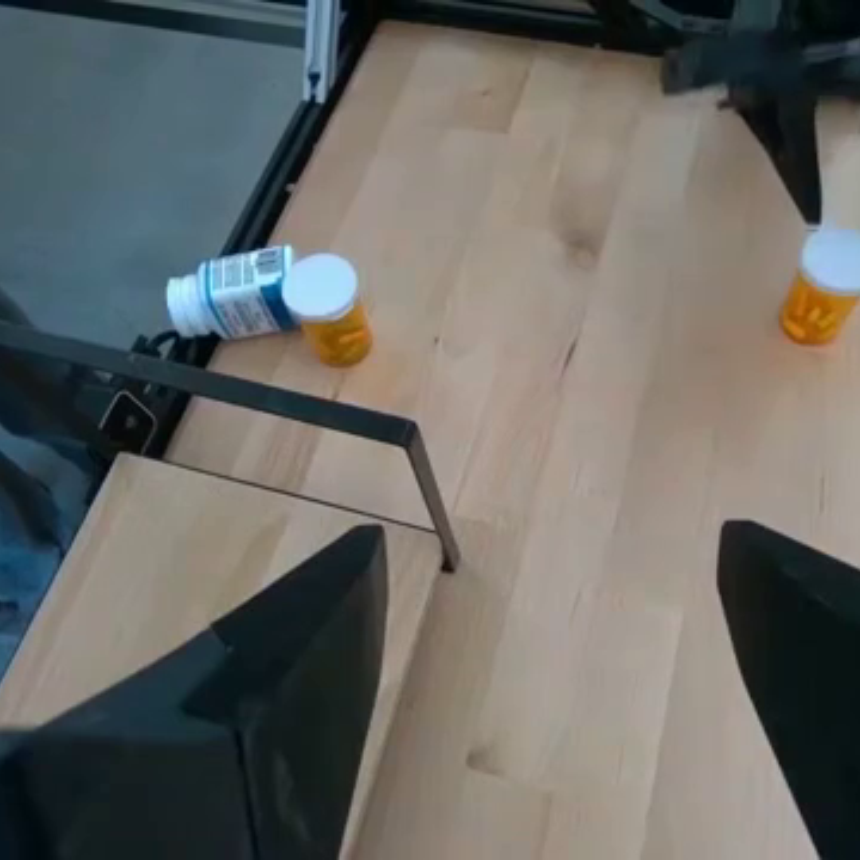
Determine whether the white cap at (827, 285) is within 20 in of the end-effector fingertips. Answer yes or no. yes
